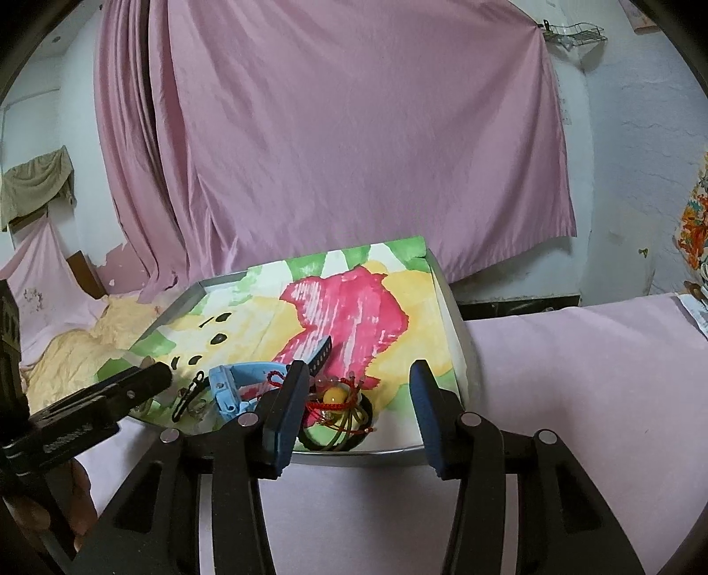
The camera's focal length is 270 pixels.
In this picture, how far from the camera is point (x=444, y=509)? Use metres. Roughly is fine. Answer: approx. 0.11 metres
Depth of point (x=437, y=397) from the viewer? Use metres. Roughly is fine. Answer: approx. 0.09 metres
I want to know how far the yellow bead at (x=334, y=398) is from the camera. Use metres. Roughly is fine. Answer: approx. 0.16 metres
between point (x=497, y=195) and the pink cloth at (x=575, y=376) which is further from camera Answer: point (x=497, y=195)
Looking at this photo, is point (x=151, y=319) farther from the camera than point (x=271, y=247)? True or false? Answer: true
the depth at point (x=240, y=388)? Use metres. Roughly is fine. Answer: approx. 0.21 metres
